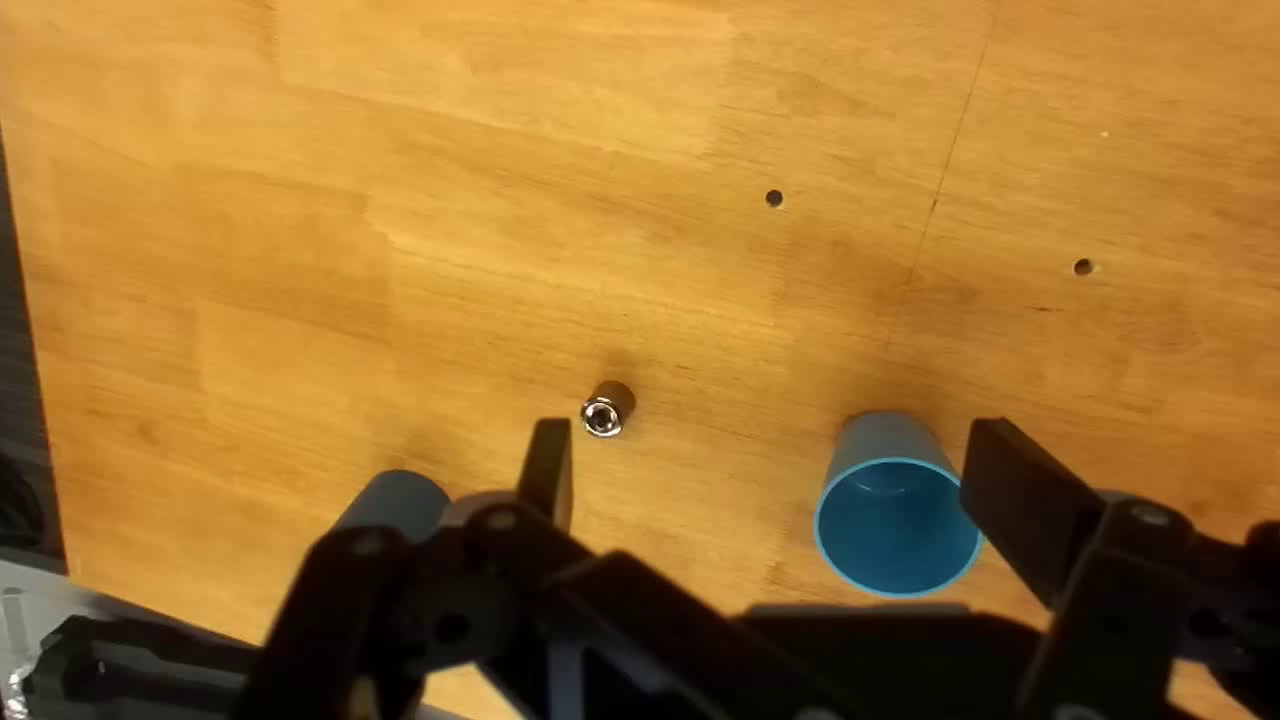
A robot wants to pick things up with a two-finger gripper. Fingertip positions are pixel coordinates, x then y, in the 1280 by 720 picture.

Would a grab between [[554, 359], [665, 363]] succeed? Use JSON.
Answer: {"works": false, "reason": "misses"}

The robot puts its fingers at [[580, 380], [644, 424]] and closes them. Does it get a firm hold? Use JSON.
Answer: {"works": true}

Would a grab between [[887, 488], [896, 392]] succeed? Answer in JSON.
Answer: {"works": true}

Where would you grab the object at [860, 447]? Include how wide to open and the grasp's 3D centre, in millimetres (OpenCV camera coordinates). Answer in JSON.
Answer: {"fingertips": [[873, 409], [874, 481]], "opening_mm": 41, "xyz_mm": [118, 42, 373]}

